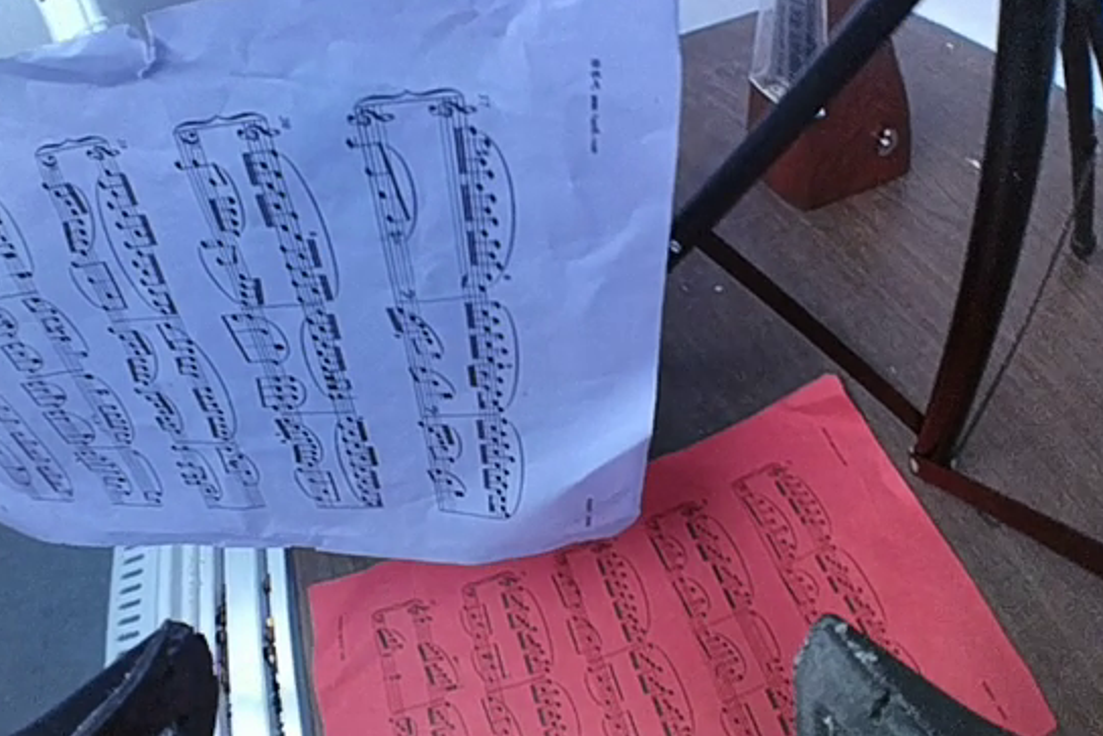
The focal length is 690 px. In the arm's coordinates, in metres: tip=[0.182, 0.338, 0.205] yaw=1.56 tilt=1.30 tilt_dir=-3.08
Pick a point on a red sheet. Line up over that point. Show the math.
Red sheet: pixel (623, 661)
Where the gripper would land: below the image
Offset right in the image ≈ 0.003 m
Offset up in the image ≈ 0.067 m
Image right, in the arm's axes = (cos(yaw), sin(yaw)) = (cos(1.56), sin(1.56)) = (0.011, 1.000)
Image up, in the arm's axes = (-sin(yaw), cos(yaw)) = (-1.000, 0.011)
Move = offset right × image right + offset up × image up = 0.003 × (0.011, 1.000) + 0.067 × (-1.000, 0.011) = (-0.067, 0.004) m
Goal = tip + move = (0.182, 0.338) + (-0.067, 0.004) = (0.115, 0.342) m
Distance to move = √((-0.067)² + 0.004²) = 0.067 m
Lined up before moving (within 0.02 m)? 0.067 ≥ 0.02, so no
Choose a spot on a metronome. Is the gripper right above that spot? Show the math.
Metronome: pixel (852, 149)
Where the gripper would land: below the image
Offset right in the image ≈ 0.212 m
Offset up in the image ≈ 0.343 m
Image right, in the arm's axes = (cos(yaw), sin(yaw)) = (cos(1.56), sin(1.56)) = (0.011, 1.000)
Image up, in the arm's axes = (-sin(yaw), cos(yaw)) = (-1.000, 0.011)
Move = offset right × image right + offset up × image up = 0.212 × (0.011, 1.000) + 0.343 × (-1.000, 0.011) = (-0.341, 0.216) m
Goal = tip + move = (0.182, 0.338) + (-0.341, 0.216) = (-0.159, 0.554) m
Distance to move = √((-0.341)² + 0.216²) = 0.404 m
Lined up (within 0.02 m)? 0.404 ≥ 0.02, so no
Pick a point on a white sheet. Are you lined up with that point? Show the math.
White sheet: pixel (292, 264)
Where the gripper would land: below the image
Offset right in the image ≈ -0.051 m
Offset up in the image ≈ 0.106 m
Image right, in the arm's axes = (cos(yaw), sin(yaw)) = (cos(1.56), sin(1.56)) = (0.011, 1.000)
Image up, in the arm's axes = (-sin(yaw), cos(yaw)) = (-1.000, 0.011)
Move = offset right × image right + offset up × image up = -0.051 × (0.011, 1.000) + 0.106 × (-1.000, 0.011) = (-0.107, -0.050) m
Goal = tip + move = (0.182, 0.338) + (-0.107, -0.050) = (0.075, 0.288) m
Distance to move = √((-0.107)² + (-0.050)²) = 0.118 m
Lined up (within 0.02 m)? 0.118 ≥ 0.02, so no
